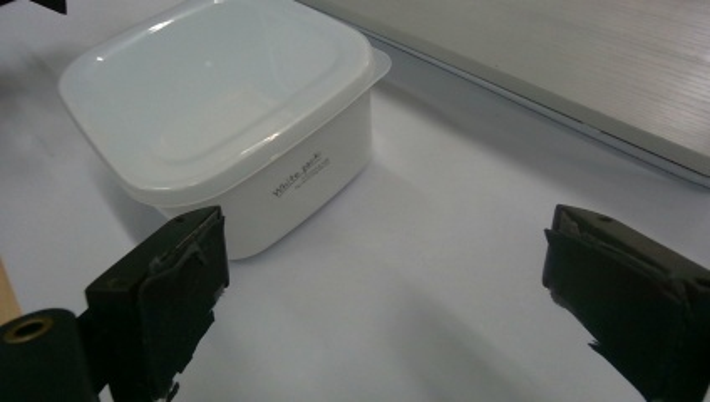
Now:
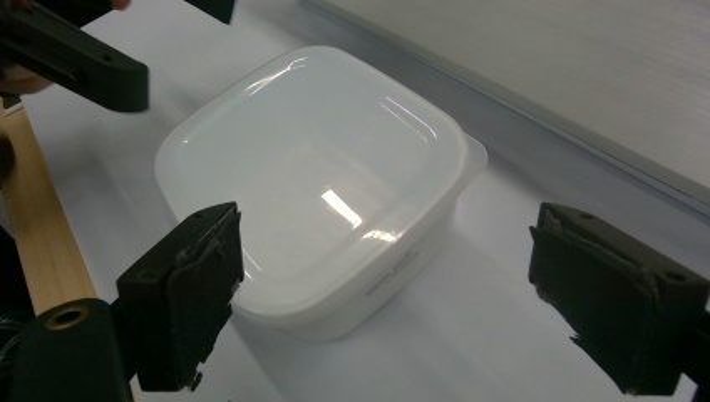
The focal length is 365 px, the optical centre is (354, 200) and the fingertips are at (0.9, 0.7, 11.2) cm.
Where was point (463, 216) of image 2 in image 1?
[381, 146]
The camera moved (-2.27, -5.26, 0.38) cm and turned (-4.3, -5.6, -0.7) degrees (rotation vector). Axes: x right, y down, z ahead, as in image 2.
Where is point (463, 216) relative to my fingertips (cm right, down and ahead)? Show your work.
Same point in image 1: (381, 146)
Lens distortion: small
Without the rotation = (381, 146) rotated by (4.3, 5.6, 0.7) degrees = (419, 117)
Disparity in y = 117 − 216 = -99 px
Pixels from centre = 117 − 200 = -83 px
Depth = (focal length × move down − pixels from centre × move ahead) / disparity = (365 × (-5.26) − (-83) × 0.38) / (-99) = (-1919.9 − (-31.54)) / (-99) = -1888.36 / (-99) = 19.1 cm
Right of the camera = (x − centre x) × depth / focal length = (463 − 354) × 19.1 / 365 = 5.7 cm
Down from the camera = (y − centre y) × depth / focal length = (216 − 200) × 19.1 / 365 = 0.8 cm
From the fingertips = (right, down, depth) − fingertips = (5.7, 0.8, 19.1) − (0.9, 0.7, 11.2) = (4.8, 0.1, 7.9) cm
Would closing now pinch that exact spot? no
